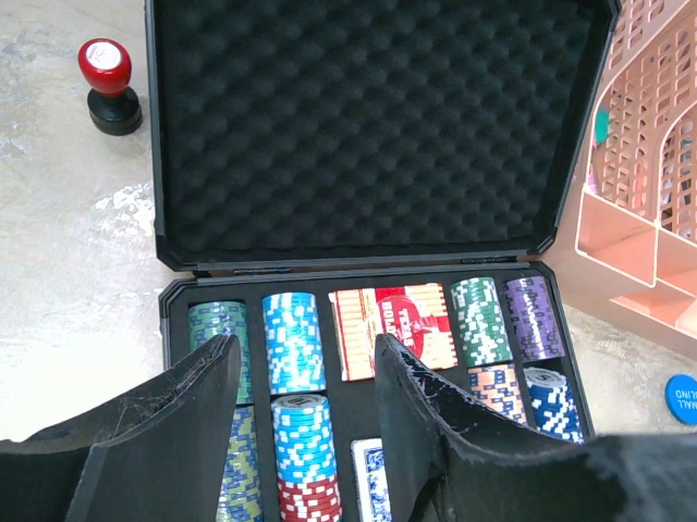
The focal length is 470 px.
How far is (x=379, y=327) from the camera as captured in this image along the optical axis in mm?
343

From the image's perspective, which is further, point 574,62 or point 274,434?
point 574,62

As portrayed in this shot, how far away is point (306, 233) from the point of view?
1.170 feet

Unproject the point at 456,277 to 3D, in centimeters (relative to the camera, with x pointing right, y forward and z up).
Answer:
(8.8, 38.9, -1.4)

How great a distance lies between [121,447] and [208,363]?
0.158 ft

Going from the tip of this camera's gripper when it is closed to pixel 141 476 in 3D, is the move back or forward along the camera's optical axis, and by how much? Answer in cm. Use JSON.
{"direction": "back", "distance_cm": 8.0}

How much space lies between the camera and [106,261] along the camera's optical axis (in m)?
0.36

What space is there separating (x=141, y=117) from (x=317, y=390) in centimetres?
27.6

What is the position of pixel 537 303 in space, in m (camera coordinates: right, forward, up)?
(0.155, 0.389, -0.035)

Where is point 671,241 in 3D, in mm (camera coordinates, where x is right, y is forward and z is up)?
(296, 438, 17)

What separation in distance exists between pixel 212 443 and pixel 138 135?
1.162 ft

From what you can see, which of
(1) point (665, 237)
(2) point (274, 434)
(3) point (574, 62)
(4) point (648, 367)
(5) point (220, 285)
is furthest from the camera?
(4) point (648, 367)

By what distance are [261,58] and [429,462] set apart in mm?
289

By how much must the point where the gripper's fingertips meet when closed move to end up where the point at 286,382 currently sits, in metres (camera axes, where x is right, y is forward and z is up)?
(-0.028, 0.161, -0.054)

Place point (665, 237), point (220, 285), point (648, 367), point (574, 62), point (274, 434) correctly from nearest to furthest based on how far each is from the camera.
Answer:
point (274, 434)
point (220, 285)
point (574, 62)
point (665, 237)
point (648, 367)

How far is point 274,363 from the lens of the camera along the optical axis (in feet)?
1.03

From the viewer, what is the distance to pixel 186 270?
1.051 ft

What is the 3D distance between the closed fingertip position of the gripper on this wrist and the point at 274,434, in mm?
183

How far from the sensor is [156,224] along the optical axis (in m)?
0.30

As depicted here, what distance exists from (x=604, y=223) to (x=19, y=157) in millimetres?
508

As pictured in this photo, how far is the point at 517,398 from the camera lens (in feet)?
1.17

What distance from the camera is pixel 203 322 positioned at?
0.30 m

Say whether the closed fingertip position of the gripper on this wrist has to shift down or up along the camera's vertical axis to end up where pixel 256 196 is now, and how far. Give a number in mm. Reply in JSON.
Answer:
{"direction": "up", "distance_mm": 73}

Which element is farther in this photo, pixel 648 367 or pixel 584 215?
pixel 648 367

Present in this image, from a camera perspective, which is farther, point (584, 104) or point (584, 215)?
point (584, 215)

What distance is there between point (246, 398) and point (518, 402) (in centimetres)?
20.3

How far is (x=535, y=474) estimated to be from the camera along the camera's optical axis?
0.141 feet
